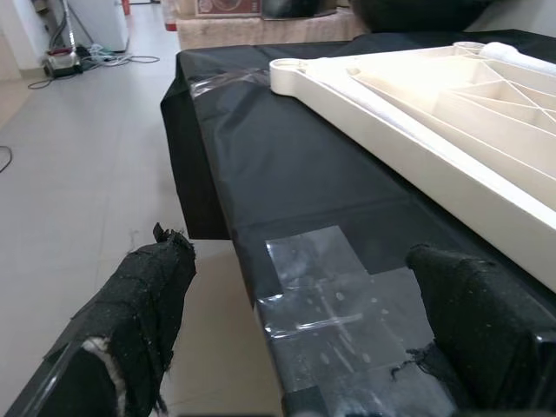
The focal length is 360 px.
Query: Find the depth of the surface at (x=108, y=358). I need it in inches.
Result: 2.4 in
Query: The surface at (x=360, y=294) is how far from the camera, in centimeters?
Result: 20.9 cm
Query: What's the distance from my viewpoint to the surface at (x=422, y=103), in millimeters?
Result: 406 mm
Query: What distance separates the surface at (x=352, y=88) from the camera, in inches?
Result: 14.9 in
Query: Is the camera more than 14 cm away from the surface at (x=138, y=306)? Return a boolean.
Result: false
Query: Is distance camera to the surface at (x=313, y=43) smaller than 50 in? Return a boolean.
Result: true
